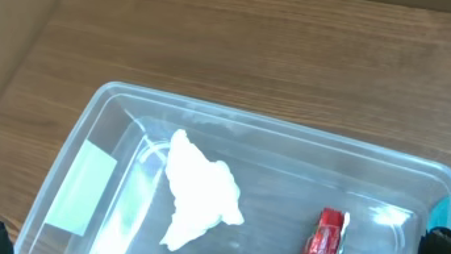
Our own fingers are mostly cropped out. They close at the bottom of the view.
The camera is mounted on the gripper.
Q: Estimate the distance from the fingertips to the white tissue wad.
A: About 30.2 cm from the white tissue wad.
